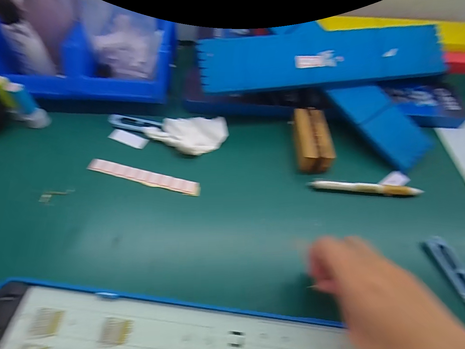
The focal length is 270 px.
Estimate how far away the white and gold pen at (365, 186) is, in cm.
34.4
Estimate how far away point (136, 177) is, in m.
0.335
